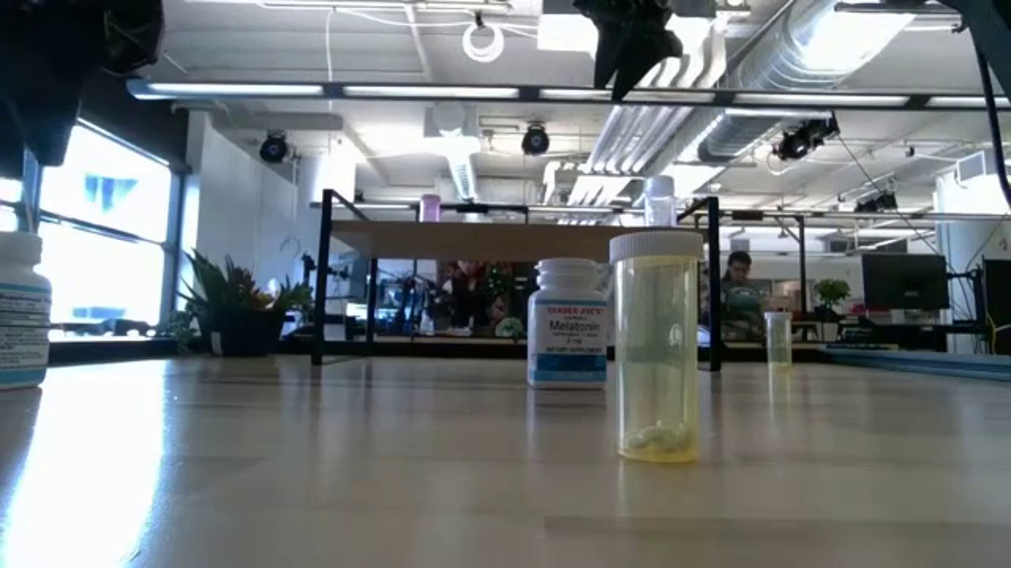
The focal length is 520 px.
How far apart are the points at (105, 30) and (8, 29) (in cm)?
4.3
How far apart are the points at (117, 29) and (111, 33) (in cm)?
1.0
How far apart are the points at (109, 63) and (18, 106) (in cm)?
11.3
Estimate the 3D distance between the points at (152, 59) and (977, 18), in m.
0.645
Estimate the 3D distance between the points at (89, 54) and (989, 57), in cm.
66.2
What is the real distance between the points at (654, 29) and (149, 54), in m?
0.487
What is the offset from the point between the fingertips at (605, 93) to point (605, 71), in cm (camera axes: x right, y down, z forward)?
-0.6, -1.2, -3.1
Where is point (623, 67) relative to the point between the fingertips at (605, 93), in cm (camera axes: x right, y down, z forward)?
2.3, -3.6, 1.3
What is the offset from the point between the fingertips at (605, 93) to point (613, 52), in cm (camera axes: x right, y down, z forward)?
0.0, -2.8, -4.3
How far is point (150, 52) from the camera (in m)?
0.350
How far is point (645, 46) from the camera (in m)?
0.589
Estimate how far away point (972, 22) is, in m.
0.438
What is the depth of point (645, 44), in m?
0.589
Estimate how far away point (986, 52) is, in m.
0.434
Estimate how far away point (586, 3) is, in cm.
59.5
